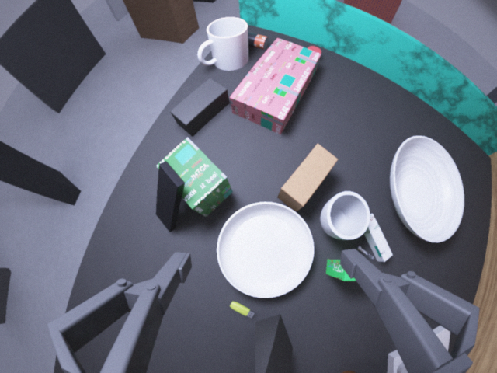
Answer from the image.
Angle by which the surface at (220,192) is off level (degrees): 90
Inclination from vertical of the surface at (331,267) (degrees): 0
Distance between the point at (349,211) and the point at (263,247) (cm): 14.9
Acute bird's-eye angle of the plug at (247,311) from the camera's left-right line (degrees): 30
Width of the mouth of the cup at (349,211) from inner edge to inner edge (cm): 5.8
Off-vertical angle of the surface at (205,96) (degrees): 90
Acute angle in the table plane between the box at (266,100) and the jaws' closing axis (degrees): 61
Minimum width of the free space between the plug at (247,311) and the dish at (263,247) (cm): 3.0
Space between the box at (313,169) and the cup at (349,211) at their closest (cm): 2.6
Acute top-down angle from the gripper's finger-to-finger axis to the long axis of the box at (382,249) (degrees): 63
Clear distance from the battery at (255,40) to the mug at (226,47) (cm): 1.0
